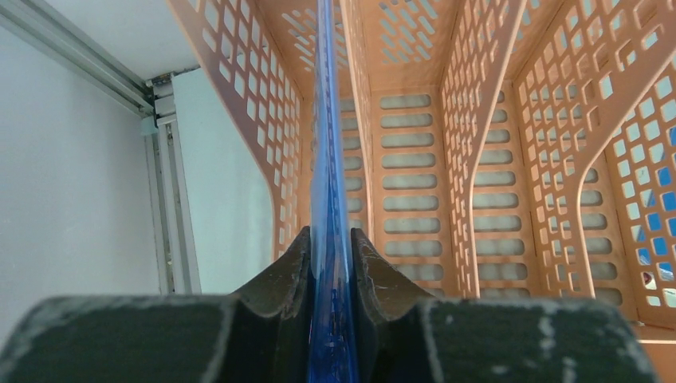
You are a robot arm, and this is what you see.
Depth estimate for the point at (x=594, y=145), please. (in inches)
Depth: 9.2 inches.
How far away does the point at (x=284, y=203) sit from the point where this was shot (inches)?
It's 12.4 inches away.
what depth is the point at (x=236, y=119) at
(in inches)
That's 8.8 inches.
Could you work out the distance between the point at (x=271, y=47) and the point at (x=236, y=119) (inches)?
They're about 4.3 inches apart.
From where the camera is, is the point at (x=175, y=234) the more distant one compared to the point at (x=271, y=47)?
yes
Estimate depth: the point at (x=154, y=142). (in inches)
About 18.3 inches.
